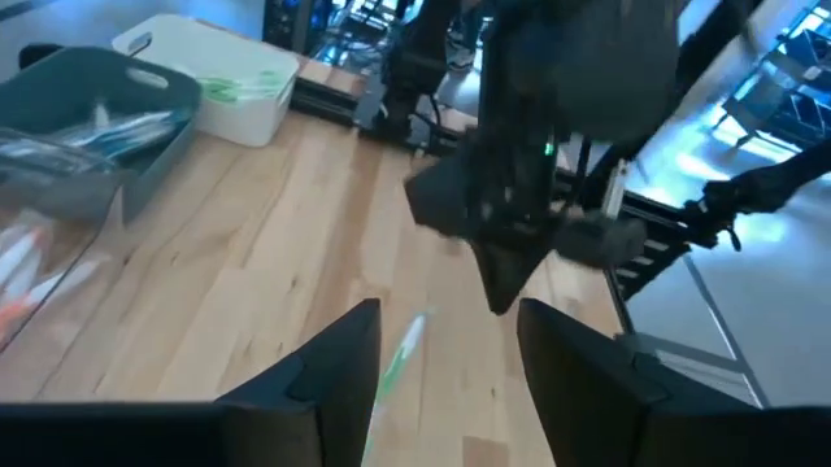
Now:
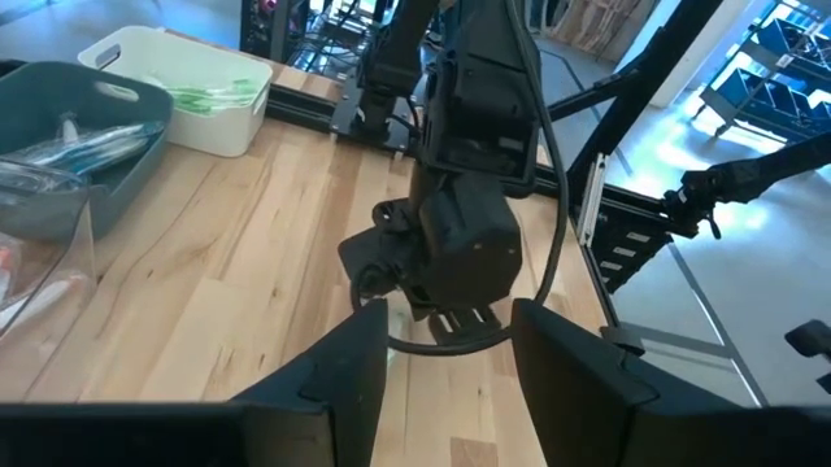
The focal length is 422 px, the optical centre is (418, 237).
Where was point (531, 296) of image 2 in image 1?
[543, 298]
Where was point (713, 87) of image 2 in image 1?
[736, 97]
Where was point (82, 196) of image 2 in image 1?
[114, 179]
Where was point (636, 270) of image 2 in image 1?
[652, 278]
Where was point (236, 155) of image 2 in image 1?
[261, 145]
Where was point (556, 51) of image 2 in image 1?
hidden
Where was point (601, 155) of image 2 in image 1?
[623, 160]
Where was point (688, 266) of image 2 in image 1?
[702, 277]
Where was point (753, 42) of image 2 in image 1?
[780, 52]
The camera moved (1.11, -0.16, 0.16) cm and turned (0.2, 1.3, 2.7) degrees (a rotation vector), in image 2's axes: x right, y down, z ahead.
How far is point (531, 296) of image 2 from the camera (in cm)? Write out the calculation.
Same point in image 1: (543, 298)
Lens distortion: small
With the camera's turn undone = (543, 298) rotated by (-0.2, -1.3, -2.7) degrees = (535, 293)
Disparity in x = 535 - 531 = 4 px, too small to triangulate
Depth: about 55.2 cm
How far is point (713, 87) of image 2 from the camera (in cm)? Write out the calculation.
Same point in image 1: (736, 97)
Lens distortion: small
With the camera's turn undone = (736, 97) rotated by (-0.2, -1.3, -2.7) degrees = (714, 87)
Disparity in x = 714 - 713 = 1 px, too small to triangulate
Depth: about 401.8 cm
